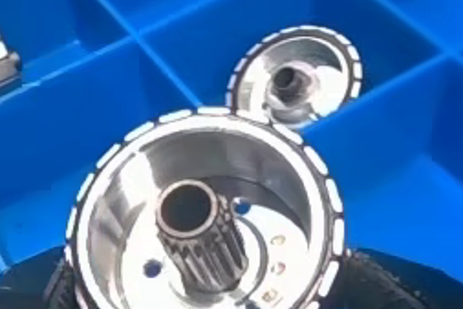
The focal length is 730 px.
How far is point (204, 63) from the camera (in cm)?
20.2
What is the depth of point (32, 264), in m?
0.096
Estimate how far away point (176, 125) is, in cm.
10.9
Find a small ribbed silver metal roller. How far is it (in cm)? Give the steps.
Location: (205, 231)
Endpoints: (68, 225), (337, 276)
Apparent size = √((337 - 68)² + (276 - 225)²) = 274 px
Physical size ≈ 3.8 cm
Distance from the camera = focal length · physical size / apparent size = 730 · 3.8 / 274 = 10.1 cm
